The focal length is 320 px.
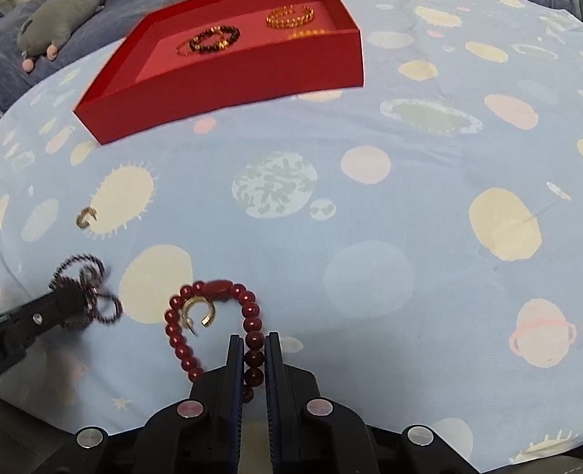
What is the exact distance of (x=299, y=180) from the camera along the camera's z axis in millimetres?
190

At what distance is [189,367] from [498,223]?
0.179m

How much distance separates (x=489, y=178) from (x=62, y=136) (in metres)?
0.417

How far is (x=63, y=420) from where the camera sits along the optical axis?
0.436 feet

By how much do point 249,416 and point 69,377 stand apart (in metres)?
0.116

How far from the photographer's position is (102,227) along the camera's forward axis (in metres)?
0.205

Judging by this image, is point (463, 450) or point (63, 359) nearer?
point (463, 450)

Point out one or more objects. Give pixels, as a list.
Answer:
- red bead bracelet [248, 304]
- gold hoop earring [200, 317]

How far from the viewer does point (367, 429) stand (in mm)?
67

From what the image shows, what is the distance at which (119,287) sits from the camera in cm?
17.5

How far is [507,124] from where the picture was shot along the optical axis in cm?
19.1

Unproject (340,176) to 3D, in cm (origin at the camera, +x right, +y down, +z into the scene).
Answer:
(2.9, -3.6, 18.7)

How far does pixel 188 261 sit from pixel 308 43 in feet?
0.550

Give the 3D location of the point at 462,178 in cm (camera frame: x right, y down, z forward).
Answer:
(10.2, -3.6, 17.3)

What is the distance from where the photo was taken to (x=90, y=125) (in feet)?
0.780

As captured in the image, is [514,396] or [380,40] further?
[380,40]

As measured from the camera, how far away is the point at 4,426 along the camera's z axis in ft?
0.438

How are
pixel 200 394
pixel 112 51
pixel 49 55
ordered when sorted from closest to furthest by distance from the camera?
1. pixel 200 394
2. pixel 112 51
3. pixel 49 55
